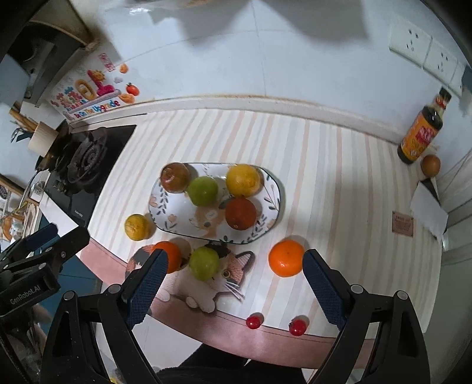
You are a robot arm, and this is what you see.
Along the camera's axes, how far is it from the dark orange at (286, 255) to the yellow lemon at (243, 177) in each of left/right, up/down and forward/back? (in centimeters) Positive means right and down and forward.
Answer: (-6.5, -12.4, 4.4)
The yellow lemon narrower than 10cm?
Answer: yes
